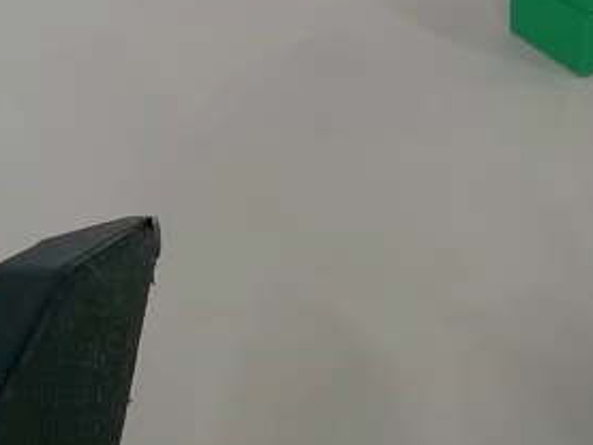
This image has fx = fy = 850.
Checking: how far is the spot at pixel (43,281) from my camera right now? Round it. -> about 8 centimetres
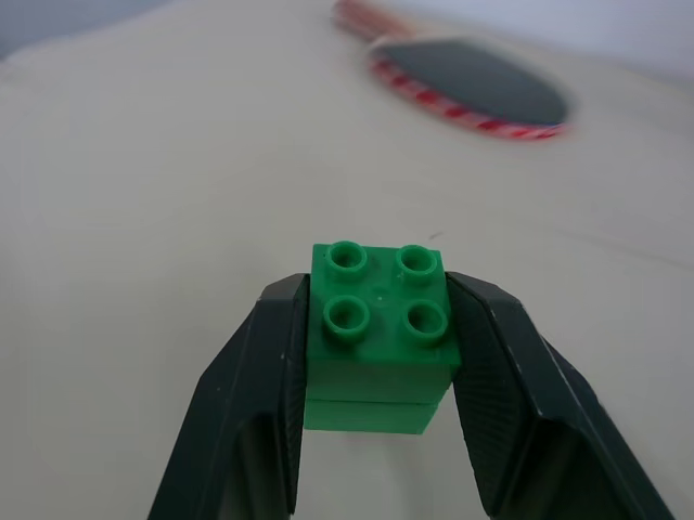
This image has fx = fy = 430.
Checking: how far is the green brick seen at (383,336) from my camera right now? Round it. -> about 8 centimetres
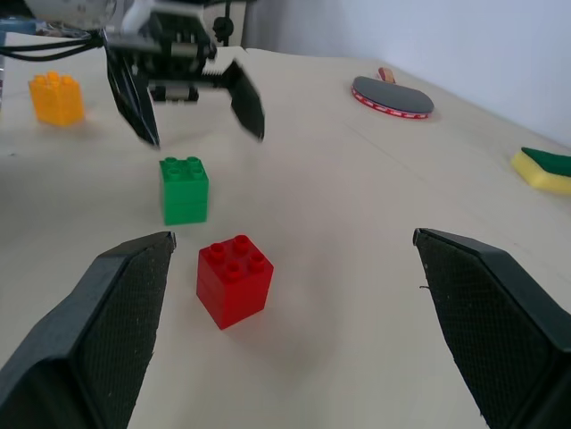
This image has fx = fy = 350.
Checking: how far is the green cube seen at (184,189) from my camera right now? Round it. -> about 24 centimetres
